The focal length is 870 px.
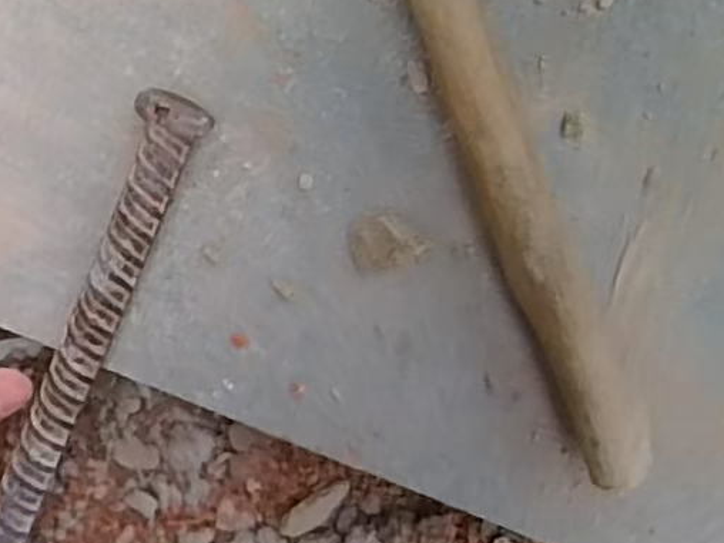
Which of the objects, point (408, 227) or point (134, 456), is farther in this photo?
point (134, 456)

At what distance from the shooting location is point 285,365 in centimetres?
33.1

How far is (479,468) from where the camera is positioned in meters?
0.346

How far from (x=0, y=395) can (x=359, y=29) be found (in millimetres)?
183

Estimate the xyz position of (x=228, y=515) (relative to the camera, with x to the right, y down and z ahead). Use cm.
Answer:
(-5.8, 10.7, 38.8)

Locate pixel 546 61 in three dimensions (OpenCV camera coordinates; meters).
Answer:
(0.069, -0.078, 0.321)

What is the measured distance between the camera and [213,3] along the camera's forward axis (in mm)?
311

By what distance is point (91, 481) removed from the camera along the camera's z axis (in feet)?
1.252

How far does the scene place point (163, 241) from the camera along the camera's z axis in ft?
1.060

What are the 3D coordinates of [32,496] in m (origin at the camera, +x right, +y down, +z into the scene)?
(-0.120, 0.082, 0.326)

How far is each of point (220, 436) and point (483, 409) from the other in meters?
0.117

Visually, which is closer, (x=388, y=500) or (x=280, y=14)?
(x=280, y=14)

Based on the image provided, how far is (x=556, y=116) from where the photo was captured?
0.325 meters

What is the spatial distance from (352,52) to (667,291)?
0.506 ft

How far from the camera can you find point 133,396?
0.369 meters

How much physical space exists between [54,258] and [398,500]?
192mm

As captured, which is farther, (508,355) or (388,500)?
(388,500)

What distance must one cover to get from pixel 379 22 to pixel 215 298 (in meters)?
0.118

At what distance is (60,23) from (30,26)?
1.0 cm

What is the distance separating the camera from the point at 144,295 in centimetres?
32.6

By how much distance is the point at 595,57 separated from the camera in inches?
12.64
